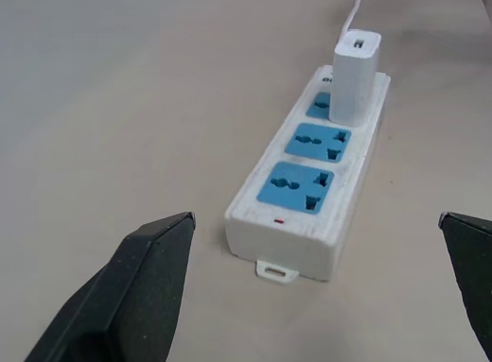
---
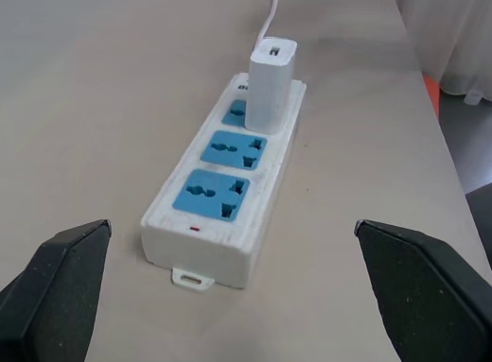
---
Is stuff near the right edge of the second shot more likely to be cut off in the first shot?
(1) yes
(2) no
(1) yes
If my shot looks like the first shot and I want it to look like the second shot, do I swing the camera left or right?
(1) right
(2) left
(1) right
